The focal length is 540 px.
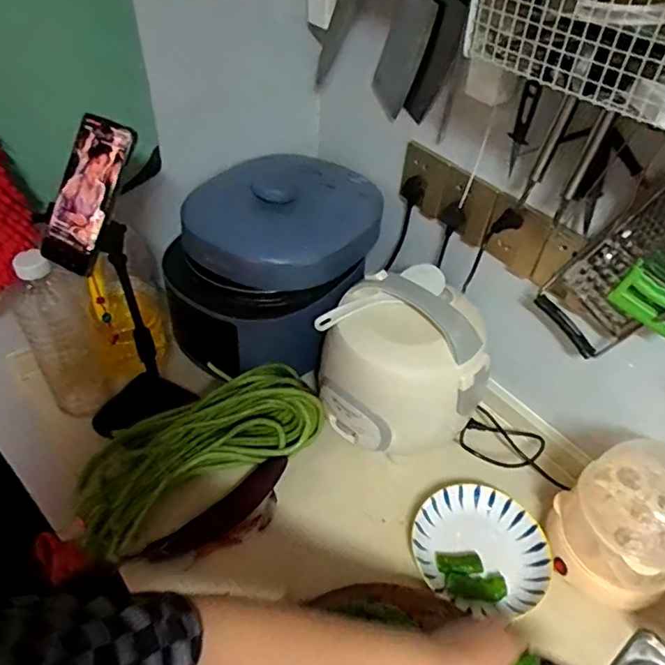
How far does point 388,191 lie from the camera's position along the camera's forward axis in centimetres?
88.4

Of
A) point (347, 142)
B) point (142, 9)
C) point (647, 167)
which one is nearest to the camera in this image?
point (647, 167)

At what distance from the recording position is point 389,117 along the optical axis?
2.647ft

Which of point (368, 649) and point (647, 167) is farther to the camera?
point (647, 167)

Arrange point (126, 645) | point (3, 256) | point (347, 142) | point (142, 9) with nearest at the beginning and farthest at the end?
1. point (126, 645)
2. point (3, 256)
3. point (142, 9)
4. point (347, 142)

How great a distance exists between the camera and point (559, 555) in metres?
0.676

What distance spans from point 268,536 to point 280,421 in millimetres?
157

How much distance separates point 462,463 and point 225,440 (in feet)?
1.092

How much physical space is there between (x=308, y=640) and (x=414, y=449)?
1.278 ft

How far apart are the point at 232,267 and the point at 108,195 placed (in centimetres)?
19.9

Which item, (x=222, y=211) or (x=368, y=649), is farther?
(x=222, y=211)

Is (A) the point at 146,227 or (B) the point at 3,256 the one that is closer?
(B) the point at 3,256

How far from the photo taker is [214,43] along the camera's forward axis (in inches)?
36.03

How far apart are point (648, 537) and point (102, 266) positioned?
0.759 metres

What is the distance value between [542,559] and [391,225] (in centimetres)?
55.0

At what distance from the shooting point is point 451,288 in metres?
0.756

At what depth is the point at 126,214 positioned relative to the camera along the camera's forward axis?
0.828 meters

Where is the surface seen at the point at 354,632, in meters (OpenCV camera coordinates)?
(0.018, 0.245, 0.437)

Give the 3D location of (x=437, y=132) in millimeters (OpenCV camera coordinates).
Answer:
(148, -279, 754)

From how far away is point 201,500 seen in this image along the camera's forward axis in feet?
2.372

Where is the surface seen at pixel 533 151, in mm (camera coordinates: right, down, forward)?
(237, -214, 634)

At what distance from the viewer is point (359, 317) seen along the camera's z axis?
28.50 inches

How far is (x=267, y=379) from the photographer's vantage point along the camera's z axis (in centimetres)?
76.9
